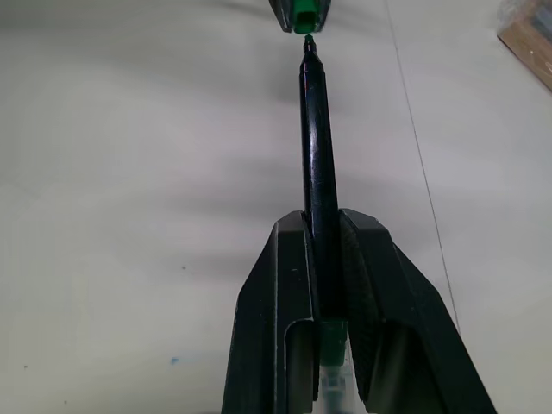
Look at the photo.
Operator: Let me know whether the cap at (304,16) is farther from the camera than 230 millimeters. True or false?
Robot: false
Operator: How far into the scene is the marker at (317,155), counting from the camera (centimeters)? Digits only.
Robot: 9.8
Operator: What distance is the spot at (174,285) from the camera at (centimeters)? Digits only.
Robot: 18.4
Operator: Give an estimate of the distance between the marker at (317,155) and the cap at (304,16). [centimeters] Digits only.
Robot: 6.0
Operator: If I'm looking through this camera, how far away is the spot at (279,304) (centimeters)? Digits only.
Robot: 6.2
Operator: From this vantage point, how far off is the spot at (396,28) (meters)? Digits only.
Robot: 0.354
